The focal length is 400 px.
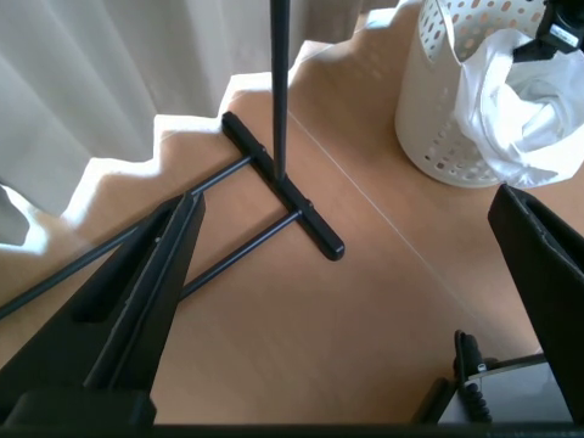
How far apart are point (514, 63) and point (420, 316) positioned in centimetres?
47.5

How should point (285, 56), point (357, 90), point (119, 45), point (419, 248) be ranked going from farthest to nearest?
point (357, 90) > point (419, 248) > point (119, 45) > point (285, 56)

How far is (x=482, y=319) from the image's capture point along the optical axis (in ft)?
2.53

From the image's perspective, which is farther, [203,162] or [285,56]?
[203,162]

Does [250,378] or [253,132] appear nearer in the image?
[250,378]

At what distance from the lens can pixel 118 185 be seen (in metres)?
0.87

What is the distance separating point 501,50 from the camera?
1.731ft

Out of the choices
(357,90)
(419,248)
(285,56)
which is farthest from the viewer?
(357,90)

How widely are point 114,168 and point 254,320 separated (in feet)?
1.46

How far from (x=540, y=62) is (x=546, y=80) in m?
0.03

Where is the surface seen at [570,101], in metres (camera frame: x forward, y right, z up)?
(0.545, 0.399, 0.169)

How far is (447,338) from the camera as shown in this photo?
0.75m

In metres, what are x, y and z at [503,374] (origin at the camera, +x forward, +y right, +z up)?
(0.491, 0.270, -0.199)

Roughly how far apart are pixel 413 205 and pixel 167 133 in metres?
0.57

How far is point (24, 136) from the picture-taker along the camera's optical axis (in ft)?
2.12

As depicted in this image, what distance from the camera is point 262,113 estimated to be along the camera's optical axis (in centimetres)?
94.6

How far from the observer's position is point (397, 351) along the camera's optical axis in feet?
2.44

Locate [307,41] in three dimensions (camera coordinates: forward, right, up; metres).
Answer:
(1.010, 0.039, 0.451)

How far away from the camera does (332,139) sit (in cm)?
92.4

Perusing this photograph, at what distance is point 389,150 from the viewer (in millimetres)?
917

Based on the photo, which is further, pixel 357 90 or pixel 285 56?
pixel 357 90

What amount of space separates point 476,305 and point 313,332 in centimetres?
33.4

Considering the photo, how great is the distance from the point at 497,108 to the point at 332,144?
43.3 cm
